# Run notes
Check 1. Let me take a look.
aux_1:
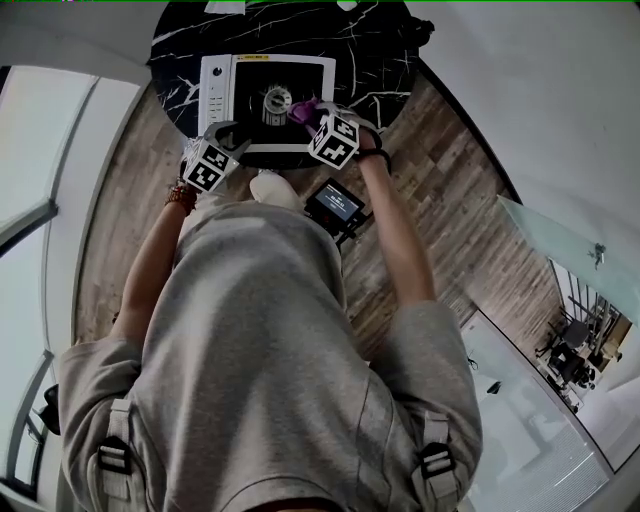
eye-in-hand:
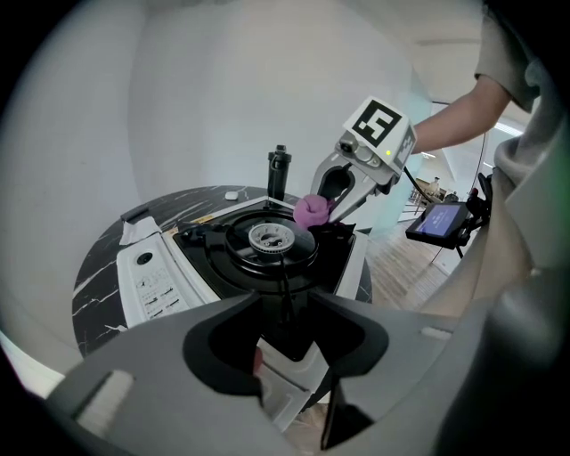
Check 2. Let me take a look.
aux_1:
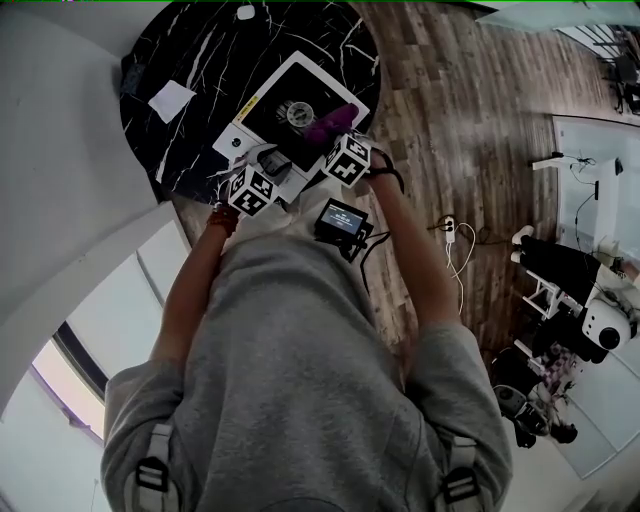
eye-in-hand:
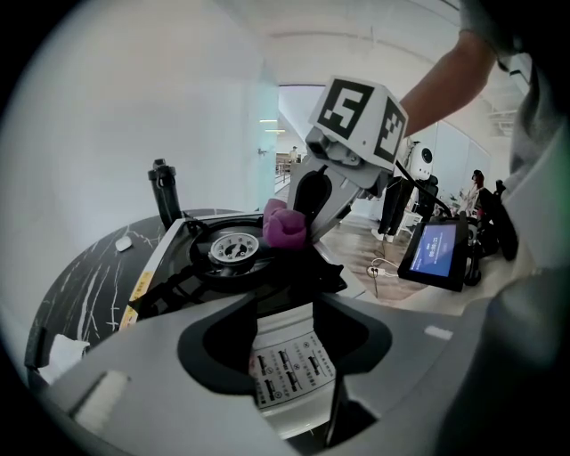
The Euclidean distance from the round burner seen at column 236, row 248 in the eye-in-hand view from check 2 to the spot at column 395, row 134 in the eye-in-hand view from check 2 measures 23.4 centimetres.
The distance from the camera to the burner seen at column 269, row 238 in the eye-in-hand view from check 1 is 20.2 centimetres.
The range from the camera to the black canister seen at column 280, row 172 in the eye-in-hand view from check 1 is 47.4 centimetres.
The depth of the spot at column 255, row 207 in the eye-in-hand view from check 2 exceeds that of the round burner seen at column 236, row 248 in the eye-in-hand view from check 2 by 198.8 centimetres.
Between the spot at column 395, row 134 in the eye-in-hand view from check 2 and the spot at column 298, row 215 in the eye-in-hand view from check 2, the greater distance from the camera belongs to the spot at column 298, row 215 in the eye-in-hand view from check 2.
